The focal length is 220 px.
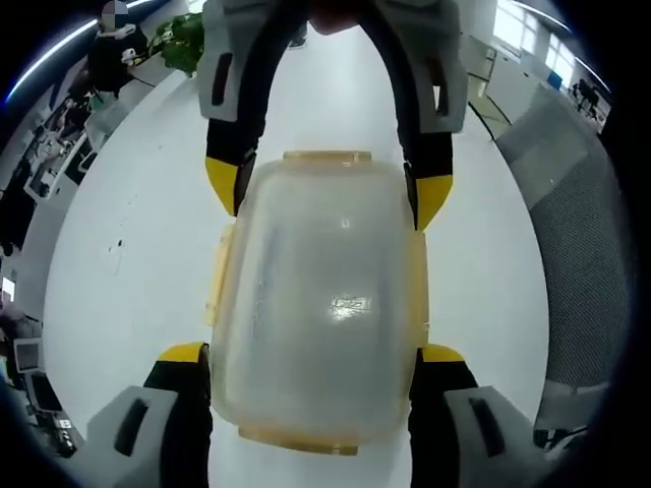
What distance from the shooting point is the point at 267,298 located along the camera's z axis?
14.2 centimetres

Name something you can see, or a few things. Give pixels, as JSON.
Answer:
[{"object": "white worktop", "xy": [112, 254]}]

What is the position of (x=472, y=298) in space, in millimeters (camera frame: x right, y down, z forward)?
(134, 47, 151)

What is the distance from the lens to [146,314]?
17.6 cm

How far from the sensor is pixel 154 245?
0.21 metres

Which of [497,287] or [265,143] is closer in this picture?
[497,287]

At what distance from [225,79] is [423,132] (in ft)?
0.32

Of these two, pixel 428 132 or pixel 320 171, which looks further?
pixel 320 171

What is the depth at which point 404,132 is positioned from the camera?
3.51 inches

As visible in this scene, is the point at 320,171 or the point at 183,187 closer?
the point at 320,171

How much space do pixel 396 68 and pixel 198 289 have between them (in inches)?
8.82

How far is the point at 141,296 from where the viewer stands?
0.19 meters

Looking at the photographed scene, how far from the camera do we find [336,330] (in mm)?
130

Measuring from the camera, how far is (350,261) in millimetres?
148

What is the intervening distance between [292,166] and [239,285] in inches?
4.36

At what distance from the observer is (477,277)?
158mm

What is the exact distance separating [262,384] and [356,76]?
1.552ft

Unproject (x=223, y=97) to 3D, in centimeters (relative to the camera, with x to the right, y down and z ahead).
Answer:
(-4.8, -7.3, 8.0)
